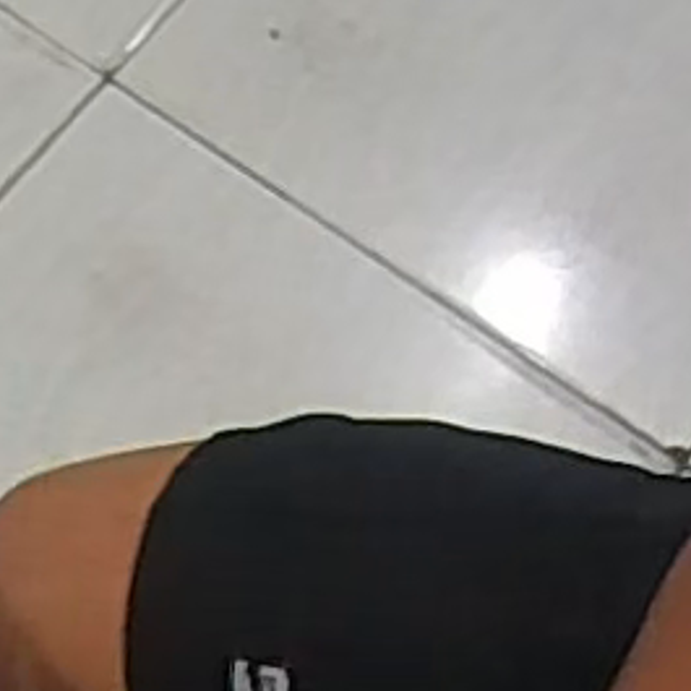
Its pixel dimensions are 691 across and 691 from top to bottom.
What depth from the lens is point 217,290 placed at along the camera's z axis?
0.861 meters

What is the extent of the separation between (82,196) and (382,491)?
1.238ft

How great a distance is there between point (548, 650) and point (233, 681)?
11.1 centimetres

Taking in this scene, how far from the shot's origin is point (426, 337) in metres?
0.846

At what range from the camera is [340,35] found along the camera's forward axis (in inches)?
36.38

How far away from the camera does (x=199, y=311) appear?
33.72 inches

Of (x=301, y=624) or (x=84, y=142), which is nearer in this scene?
(x=301, y=624)

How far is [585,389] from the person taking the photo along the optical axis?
0.843 metres

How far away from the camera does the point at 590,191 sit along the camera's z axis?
35.14 inches

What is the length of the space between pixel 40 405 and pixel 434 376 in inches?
8.47

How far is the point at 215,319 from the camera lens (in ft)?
2.809

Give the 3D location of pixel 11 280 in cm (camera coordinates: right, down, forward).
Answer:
(-18.5, -3.6, 85.2)

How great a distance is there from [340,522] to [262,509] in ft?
0.093

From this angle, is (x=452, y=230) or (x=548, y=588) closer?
(x=548, y=588)

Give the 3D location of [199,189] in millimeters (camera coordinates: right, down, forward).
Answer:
(-84, -90, 881)

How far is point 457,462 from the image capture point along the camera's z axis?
571mm

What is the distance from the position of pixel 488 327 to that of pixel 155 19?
0.276m

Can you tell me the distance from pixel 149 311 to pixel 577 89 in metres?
0.291

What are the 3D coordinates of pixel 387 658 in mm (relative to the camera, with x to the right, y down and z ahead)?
(14, 108, 539)

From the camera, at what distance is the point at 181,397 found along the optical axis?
846mm

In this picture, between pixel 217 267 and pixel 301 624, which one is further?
pixel 217 267
